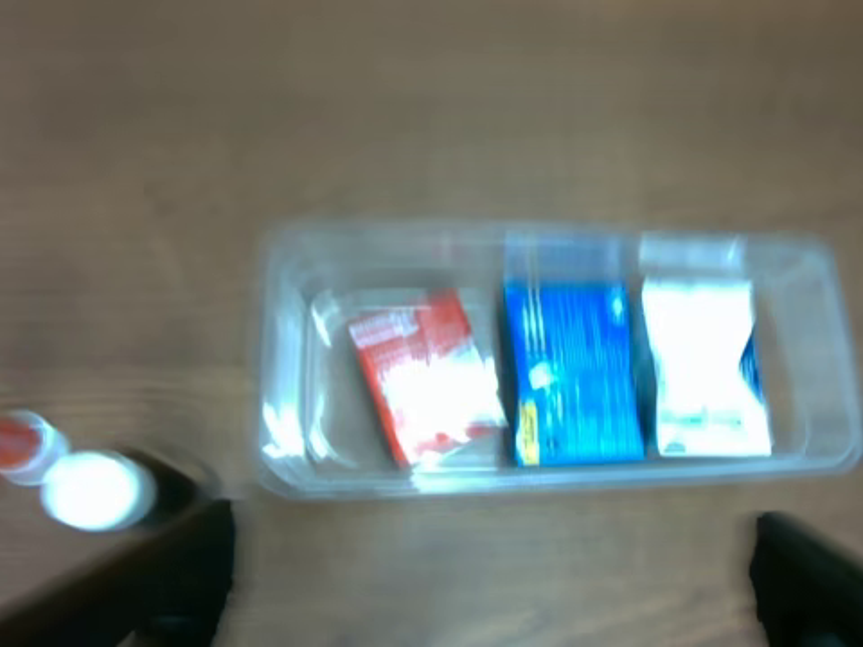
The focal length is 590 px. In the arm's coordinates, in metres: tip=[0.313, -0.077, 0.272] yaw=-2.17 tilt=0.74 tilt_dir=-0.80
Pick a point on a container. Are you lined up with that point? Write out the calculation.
Container: at (347, 270)
Spot straight below the gripper: (405, 493)
Gap right in the image ≈ -0.046 m
Gap up in the image ≈ 0.143 m
Image right, in the arm's axes = (cos(yaw), sin(yaw)) = (cos(-2.17), sin(-2.17)) = (-0.564, -0.826)
Image up, in the arm's axes = (-sin(yaw), cos(yaw)) = (0.826, -0.564)
Move = gap right · image right + gap up · image up = -0.046 · (-0.564, -0.826) + 0.143 · (0.826, -0.564) = (0.144, -0.043) m
Goal = tip + move = (0.313, -0.077) + (0.144, -0.043) = (0.457, -0.120) m
Distance to move = √(0.144² + (-0.043)²) = 0.150 m
Lined up (within 0.02 m)? 0.150 ≥ 0.02, so no
